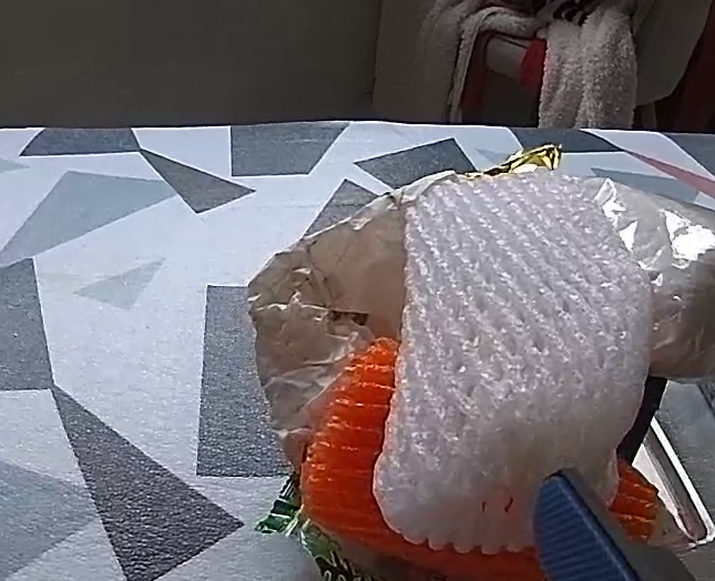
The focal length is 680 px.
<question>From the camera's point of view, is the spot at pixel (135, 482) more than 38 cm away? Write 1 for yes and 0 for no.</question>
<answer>0</answer>
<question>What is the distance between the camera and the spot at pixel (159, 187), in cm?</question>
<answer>Roughly 50.7 cm from the viewpoint.</answer>
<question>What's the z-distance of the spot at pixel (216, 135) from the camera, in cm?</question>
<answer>About 59.3 cm.</answer>
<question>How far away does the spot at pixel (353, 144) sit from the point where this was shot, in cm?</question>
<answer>Approximately 58.6 cm.</answer>
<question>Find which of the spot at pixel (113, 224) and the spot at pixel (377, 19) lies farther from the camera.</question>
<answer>My answer is the spot at pixel (377, 19).</answer>
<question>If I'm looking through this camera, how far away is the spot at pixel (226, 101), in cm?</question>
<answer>The camera is 126.1 cm from the spot at pixel (226, 101).</answer>
